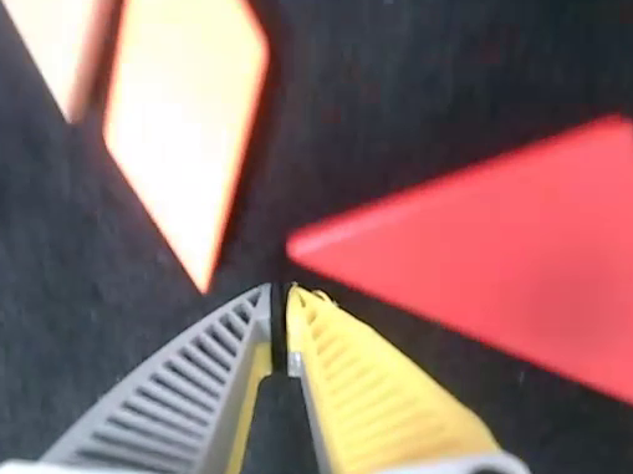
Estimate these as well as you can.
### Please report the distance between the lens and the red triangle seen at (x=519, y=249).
Looks like 119mm.

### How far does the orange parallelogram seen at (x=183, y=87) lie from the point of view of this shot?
Around 105mm.

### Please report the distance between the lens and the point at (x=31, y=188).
Approximately 117mm.

